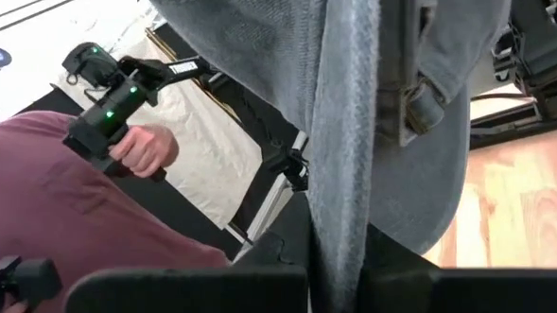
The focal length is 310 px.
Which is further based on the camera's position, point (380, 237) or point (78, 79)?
point (78, 79)

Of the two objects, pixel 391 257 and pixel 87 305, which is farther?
pixel 391 257

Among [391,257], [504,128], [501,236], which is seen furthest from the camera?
[504,128]

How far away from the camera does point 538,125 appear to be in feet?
1.756

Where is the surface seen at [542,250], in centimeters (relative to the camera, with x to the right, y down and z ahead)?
(36.3, 12.9, 40.8)

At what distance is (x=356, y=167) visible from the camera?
6.5 centimetres

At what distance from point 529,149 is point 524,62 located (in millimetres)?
166

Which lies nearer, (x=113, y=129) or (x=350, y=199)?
(x=350, y=199)

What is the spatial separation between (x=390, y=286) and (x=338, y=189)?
2.5 centimetres

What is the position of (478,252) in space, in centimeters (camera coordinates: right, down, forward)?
(31.0, 15.0, 46.2)

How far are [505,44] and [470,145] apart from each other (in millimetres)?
208

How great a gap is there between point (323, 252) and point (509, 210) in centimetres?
54.5

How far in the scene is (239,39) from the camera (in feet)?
0.385

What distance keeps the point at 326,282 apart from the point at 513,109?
2.364 ft

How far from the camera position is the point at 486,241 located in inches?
18.35

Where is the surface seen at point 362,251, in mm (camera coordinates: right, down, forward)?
(17, 20, 63)

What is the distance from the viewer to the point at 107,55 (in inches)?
20.27

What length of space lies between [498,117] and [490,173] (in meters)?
0.143

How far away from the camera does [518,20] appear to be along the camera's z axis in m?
0.447

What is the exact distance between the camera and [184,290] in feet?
0.114

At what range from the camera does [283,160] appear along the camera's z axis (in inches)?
37.62

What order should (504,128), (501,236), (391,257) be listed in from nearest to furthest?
(391,257) → (501,236) → (504,128)

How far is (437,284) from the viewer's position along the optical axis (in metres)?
0.035
